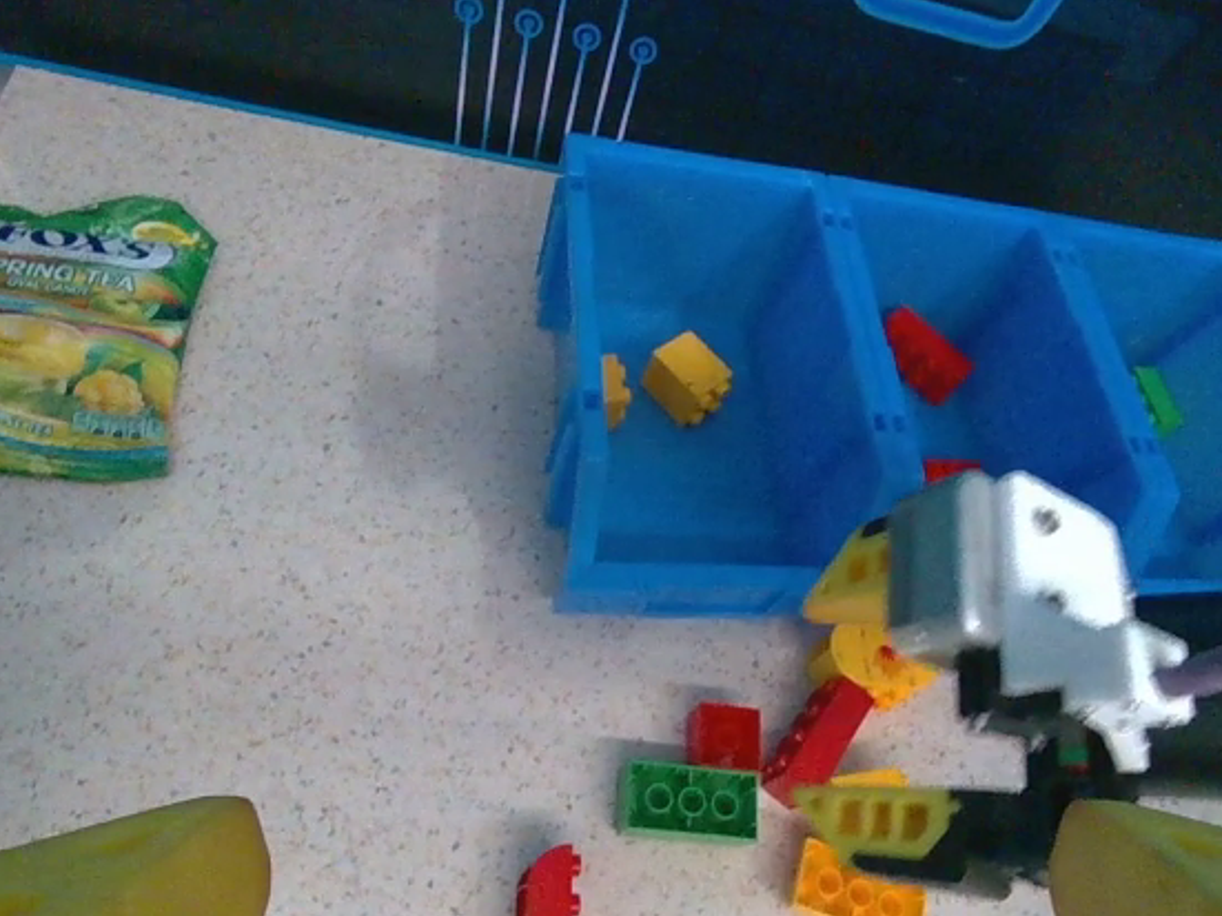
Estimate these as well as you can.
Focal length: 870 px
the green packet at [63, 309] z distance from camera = 42 centimetres
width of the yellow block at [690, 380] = 5 centimetres
